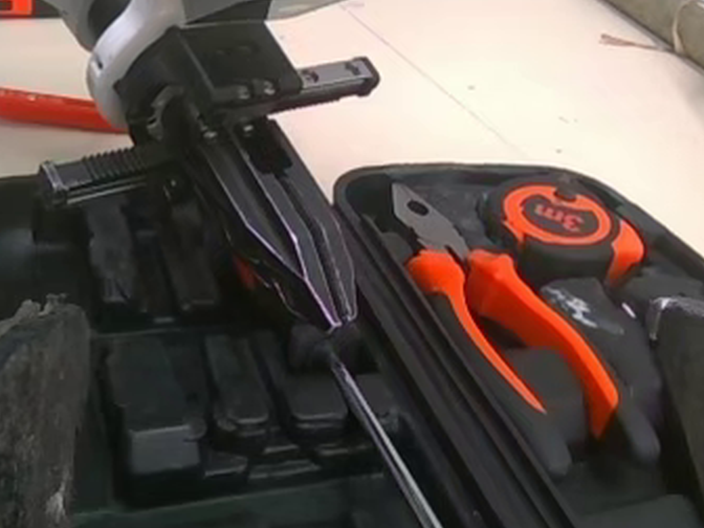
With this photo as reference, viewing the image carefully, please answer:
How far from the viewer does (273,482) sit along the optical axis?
0.748 ft

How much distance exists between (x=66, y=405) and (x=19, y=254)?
0.22 meters

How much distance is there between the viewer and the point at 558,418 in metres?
0.26

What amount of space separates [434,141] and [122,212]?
22.2cm

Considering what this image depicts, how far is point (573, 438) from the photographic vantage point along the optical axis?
25.9 centimetres

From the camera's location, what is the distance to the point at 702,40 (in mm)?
670

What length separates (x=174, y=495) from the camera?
0.22 metres

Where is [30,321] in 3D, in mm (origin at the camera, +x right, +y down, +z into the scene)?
(-33, 6, 83)

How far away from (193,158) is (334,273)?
0.06m

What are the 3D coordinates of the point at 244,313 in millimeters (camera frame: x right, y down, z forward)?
(-37, 16, 279)

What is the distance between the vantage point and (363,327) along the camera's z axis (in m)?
0.28

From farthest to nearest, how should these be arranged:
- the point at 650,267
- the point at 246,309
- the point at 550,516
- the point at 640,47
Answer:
the point at 640,47, the point at 650,267, the point at 246,309, the point at 550,516

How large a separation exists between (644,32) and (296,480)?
62.9 centimetres

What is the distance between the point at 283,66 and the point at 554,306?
0.431 ft

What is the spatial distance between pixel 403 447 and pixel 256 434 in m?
0.04

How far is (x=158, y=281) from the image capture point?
0.28 meters

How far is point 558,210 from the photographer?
0.36m

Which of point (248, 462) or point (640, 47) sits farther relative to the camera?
point (640, 47)

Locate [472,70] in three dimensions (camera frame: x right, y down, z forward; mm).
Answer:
(84, -138, 583)

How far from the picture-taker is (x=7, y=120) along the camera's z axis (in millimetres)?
403

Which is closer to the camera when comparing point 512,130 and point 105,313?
point 105,313

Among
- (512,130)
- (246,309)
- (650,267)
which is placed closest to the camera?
(246,309)

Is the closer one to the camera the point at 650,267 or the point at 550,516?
the point at 550,516
